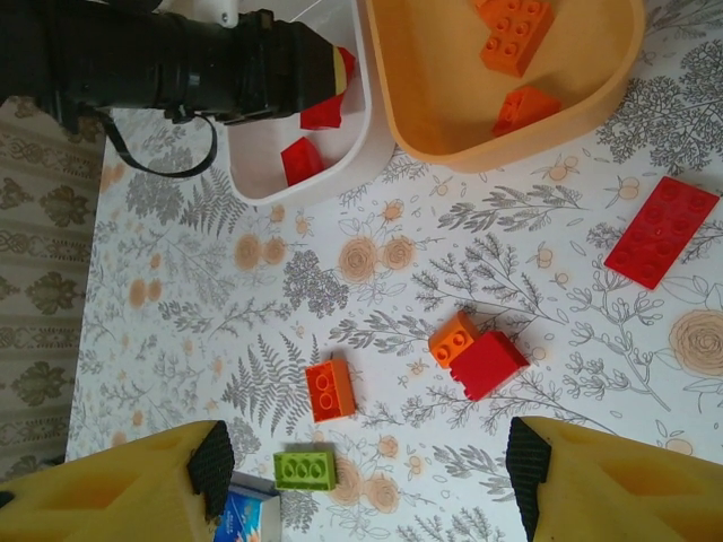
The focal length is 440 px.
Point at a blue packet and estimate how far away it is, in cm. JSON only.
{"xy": [243, 514], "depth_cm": 40.4}
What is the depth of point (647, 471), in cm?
7.1
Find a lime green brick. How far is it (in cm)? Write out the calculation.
Position in the image: (305, 469)
Edge pixels: (304, 453), (305, 489)
Span in pixels = √((305 − 304)² + (489 − 453)²) = 36 px
Physical span ≈ 3.1 cm
Depth = focal length × physical span / span in pixels = 440 × 3.1 / 36 = 37.9 cm
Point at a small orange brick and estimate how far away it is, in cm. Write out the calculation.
Position in the image: (453, 337)
Edge pixels: (433, 357), (471, 321)
Span in pixels = √((471 − 433)² + (357 − 321)²) = 52 px
Physical span ≈ 3.8 cm
Depth = focal length × physical span / span in pixels = 440 × 3.8 / 52 = 32.2 cm
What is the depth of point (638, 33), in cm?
23.9
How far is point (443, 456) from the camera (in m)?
0.337
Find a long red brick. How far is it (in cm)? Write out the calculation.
Position in the image: (662, 232)
Edge pixels: (628, 278), (692, 186)
Span in pixels = √((692 − 628)² + (278 − 186)²) = 112 px
Physical span ≈ 6.3 cm
Depth = focal length × physical span / span in pixels = 440 × 6.3 / 112 = 24.8 cm
